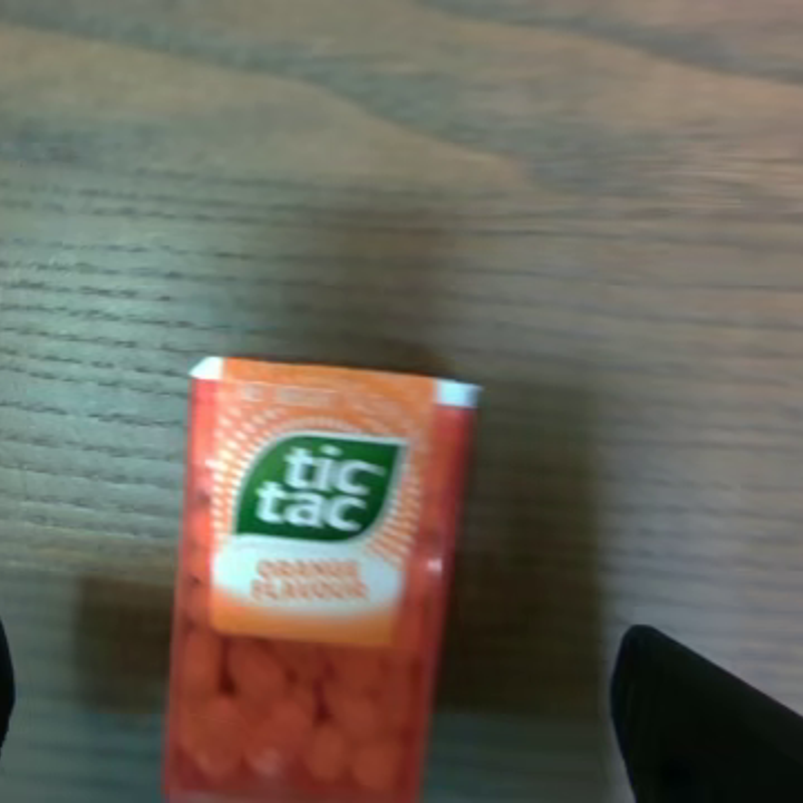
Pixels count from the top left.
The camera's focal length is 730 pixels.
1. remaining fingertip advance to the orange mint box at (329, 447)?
approximately 0.4in
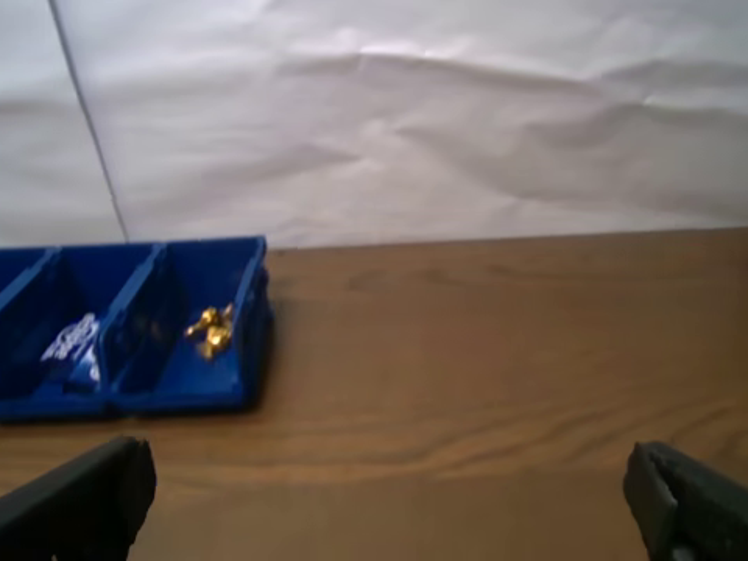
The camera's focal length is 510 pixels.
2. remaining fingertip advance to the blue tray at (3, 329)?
approximately 10.1in
